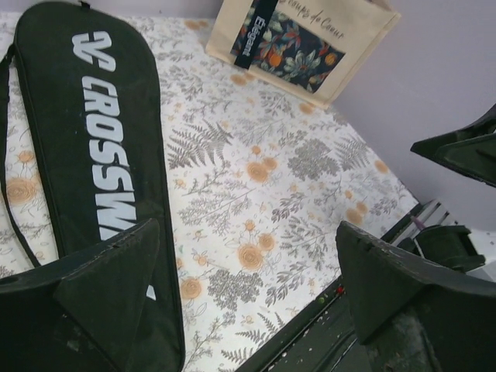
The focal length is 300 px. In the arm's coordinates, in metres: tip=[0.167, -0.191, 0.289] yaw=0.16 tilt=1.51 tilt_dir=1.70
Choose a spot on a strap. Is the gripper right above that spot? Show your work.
Strap: pixel (4, 124)
Where the gripper would land: (157, 329)
Error right in the image ≈ -0.255 m
Error up in the image ≈ 0.247 m
Image right, in the arm's axes = (cos(yaw), sin(yaw)) = (cos(0.16), sin(0.16)) = (0.987, 0.159)
Image up, in the arm's axes = (-sin(yaw), cos(yaw)) = (-0.159, 0.987)
Move = error right × image right + error up × image up = -0.255 × (0.987, 0.159) + 0.247 × (-0.159, 0.987) = (-0.291, 0.203) m
New position = tip + move = (0.167, -0.191) + (-0.291, 0.203) = (-0.124, 0.012) m
Distance to move = √((-0.291)² + 0.203²) = 0.355 m
Lined up (within 0.02 m)? 0.355 ≥ 0.02, so no
